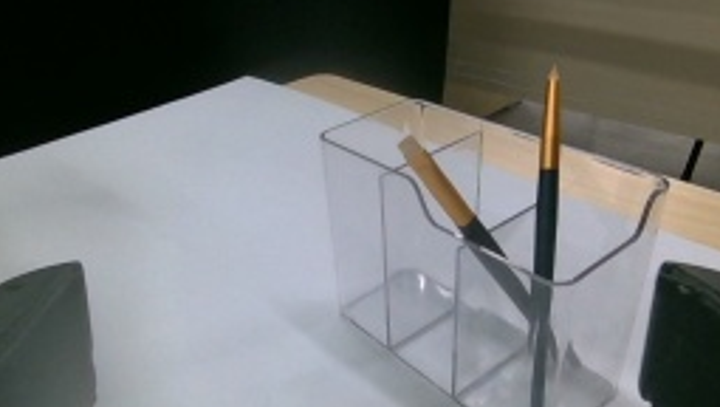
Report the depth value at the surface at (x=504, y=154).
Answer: The depth is 11 inches.
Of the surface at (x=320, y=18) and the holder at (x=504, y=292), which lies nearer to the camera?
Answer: The holder at (x=504, y=292) is nearer the lens.
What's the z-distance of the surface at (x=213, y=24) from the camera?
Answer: Maybe 42 inches.
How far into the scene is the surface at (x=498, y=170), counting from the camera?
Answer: 11 inches, roughly.
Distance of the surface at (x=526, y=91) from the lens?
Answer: It's roughly 67 inches from the lens.
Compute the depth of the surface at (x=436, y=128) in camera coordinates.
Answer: Close to 11 inches.
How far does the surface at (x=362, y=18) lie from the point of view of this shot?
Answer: 50 inches.
